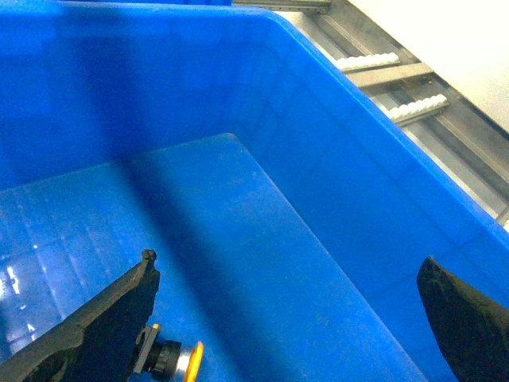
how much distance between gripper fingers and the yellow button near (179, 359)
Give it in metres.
0.172
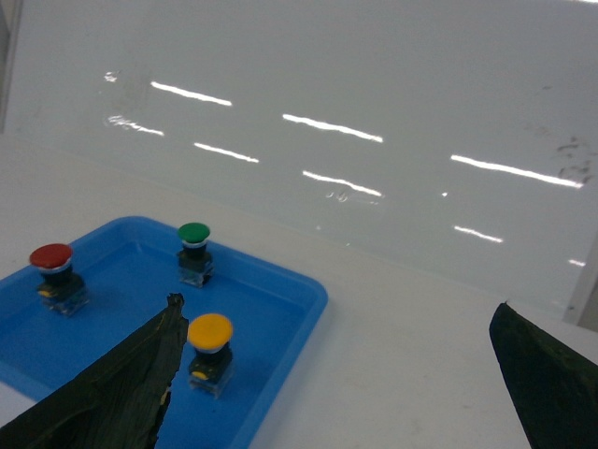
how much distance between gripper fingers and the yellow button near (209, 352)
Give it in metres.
0.243
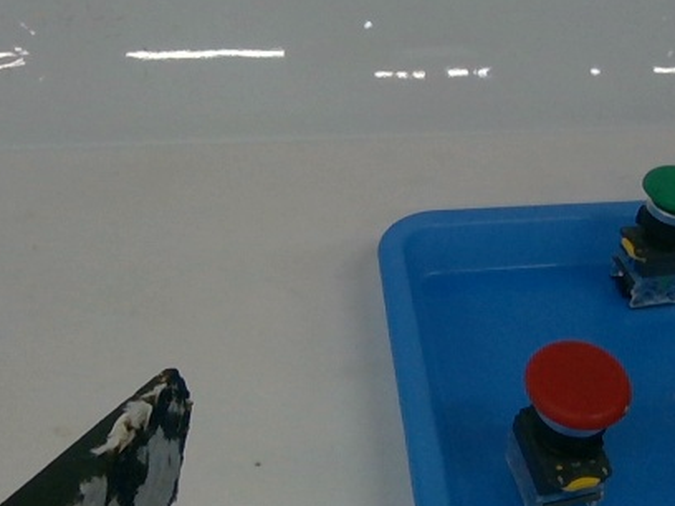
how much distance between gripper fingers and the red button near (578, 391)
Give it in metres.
0.149
